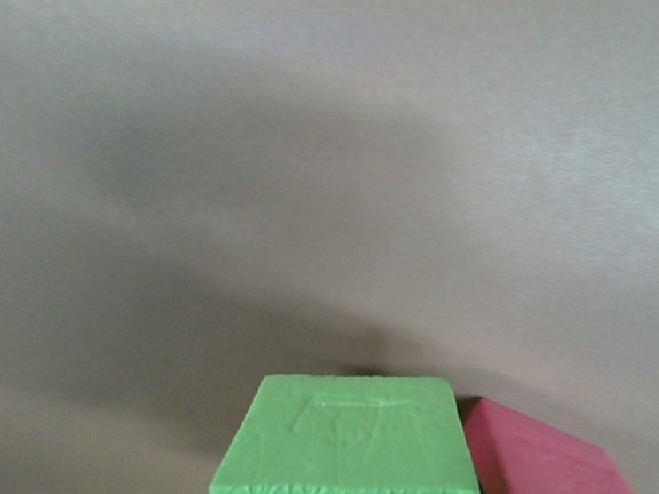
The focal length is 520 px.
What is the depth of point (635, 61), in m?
0.177
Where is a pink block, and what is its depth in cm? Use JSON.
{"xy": [531, 464], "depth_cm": 17.7}
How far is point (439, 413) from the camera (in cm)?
15.0
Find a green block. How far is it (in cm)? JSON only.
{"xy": [345, 492], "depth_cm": 11.6}
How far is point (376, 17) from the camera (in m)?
0.175
